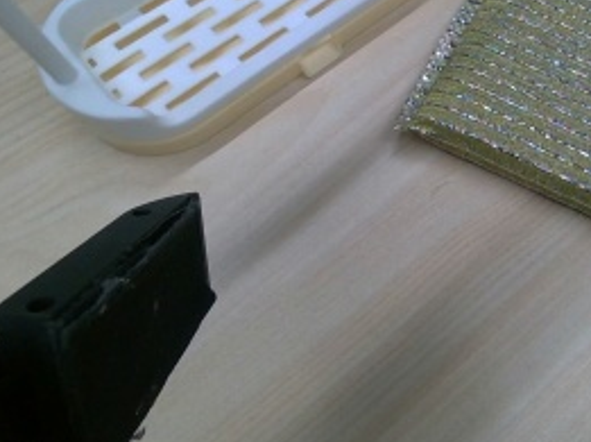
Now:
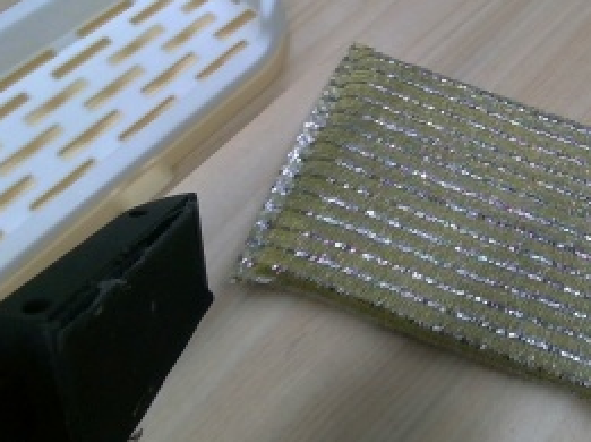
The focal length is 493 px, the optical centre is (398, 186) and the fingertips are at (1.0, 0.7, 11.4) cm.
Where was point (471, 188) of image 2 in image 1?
out of view
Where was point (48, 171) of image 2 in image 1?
[252, 33]
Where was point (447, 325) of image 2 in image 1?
[573, 176]
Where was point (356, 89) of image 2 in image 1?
out of view
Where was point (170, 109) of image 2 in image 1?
out of view
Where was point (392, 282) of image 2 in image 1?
[529, 139]
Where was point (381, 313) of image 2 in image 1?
[517, 165]
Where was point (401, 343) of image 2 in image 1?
[527, 197]
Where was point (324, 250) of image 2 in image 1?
[474, 109]
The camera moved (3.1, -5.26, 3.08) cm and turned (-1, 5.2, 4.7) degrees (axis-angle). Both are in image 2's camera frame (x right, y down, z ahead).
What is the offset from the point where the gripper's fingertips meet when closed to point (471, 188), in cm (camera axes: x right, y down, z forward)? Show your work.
Same point in image 1: out of view, so can't triangulate
Depth by eye ≈ 17.3 cm
Right of the camera = (x - centre x) * depth / focal length = (471 - 398) * 17.3 / 493 = 2.6 cm
Down from the camera = (y - centre y) * depth / focal length = (188 - 186) * 17.3 / 493 = 0.1 cm
From the fingertips = (right, down, depth) - fingertips = (2.6, 0.1, 17.3) - (1.0, 0.7, 11.4) = (1.6, -0.6, 5.9) cm
Would the fingertips close on that exact spot? no
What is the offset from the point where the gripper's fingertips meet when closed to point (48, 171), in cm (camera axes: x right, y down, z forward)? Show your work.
Same point in image 1: (252, 33)
Lens distortion: small
Corrected for the turn = (252, 33) rotated by (1, -5.2, -4.7) degrees = (188, 33)
Shift in x = 188 - 48 = 140 px
Pixels from centre = 188 - 398 = -210 px
Depth = (focal length * move right - pixels from centre * move ahead) / shift = (493 * 3.1 - (-210) * 3.08) / 140 = (1528.3 - (-646.8)) / 140 = 2175.1 / 140 = 15.5 cm
Right of the camera = (x - centre x) * depth / focal length = (48 - 398) * 15.5 / 493 = -11.0 cm
Down from the camera = (y - centre y) * depth / focal length = (171 - 186) * 15.5 / 493 = -0.5 cm
From the fingertips = (right, down, depth) - fingertips = (-11.0, -0.5, 15.5) - (1.0, 0.7, 11.4) = (-12.0, -1.2, 4.1) cm
Would the fingertips close on that exact spot? no
